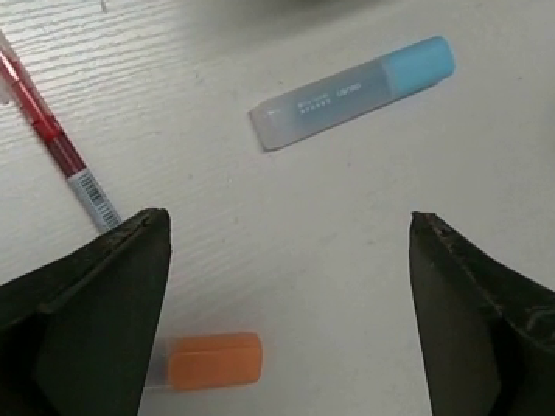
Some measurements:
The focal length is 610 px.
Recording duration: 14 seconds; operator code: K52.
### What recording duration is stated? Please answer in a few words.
14 seconds

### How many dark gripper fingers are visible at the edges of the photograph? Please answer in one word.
Two

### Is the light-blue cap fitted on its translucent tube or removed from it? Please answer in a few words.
Fitted on the tube

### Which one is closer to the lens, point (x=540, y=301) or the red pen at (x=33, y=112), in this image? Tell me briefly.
Of point (x=540, y=301) and the red pen at (x=33, y=112), nearest the camera position is point (x=540, y=301).

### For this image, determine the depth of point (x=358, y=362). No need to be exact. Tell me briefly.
The distance from the camera to point (x=358, y=362) is 32 cm.

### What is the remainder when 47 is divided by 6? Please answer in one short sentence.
The remainder is 5.

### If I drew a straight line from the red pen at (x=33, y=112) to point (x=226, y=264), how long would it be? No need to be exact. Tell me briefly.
Point (x=226, y=264) lies at a distance from the red pen at (x=33, y=112) of about 11 cm.

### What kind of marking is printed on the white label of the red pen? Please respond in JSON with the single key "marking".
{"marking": "barcode"}

